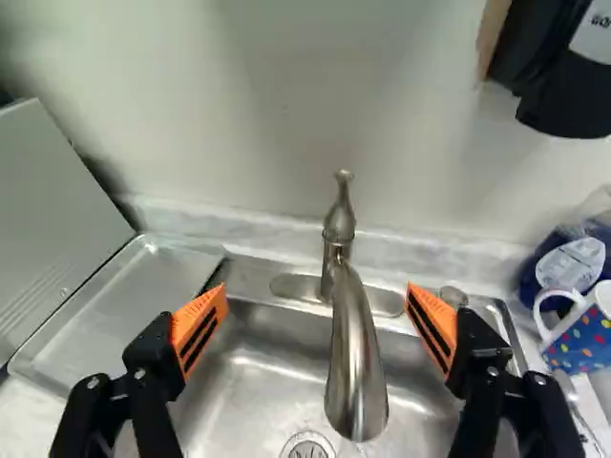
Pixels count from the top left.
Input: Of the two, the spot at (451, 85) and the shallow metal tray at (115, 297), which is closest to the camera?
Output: the spot at (451, 85)
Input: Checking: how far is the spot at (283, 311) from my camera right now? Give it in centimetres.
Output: roughly 43.7 cm
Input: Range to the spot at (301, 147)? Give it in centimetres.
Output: roughly 36.7 cm
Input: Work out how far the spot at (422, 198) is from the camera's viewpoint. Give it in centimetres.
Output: roughly 38.2 cm
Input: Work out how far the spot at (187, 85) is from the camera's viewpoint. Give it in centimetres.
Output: roughly 33.7 cm
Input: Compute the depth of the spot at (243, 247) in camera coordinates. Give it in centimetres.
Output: roughly 53.1 cm
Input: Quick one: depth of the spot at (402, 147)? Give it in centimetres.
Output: roughly 33.2 cm
